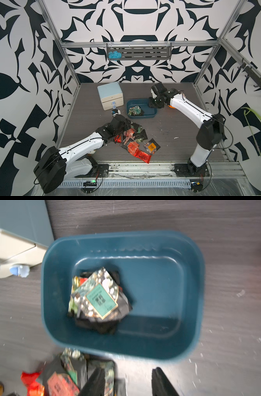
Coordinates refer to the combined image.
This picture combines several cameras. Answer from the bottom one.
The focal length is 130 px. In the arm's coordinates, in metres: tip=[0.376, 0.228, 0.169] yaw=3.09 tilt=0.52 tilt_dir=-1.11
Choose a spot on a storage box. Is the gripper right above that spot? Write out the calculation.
Storage box: pixel (124, 234)
Where the gripper would land: (155, 327)
Gap right in the image ≈ -0.037 m
Gap up in the image ≈ 0.132 m
Image right, in the arm's axes = (cos(yaw), sin(yaw)) = (cos(3.09), sin(3.09)) = (-0.999, 0.052)
Image up, in the arm's axes = (-sin(yaw), cos(yaw)) = (-0.052, -0.999)
Move = gap right × image right + gap up × image up = -0.037 × (-0.999, 0.052) + 0.132 × (-0.052, -0.999) = (0.030, -0.134) m
New position = tip + move = (0.376, 0.228) + (0.030, -0.134) = (0.406, 0.094) m
Length of the move = √(0.030² + (-0.134)²) = 0.137 m
Lined up (within 0.02 m)? 0.137 ≥ 0.02, so no
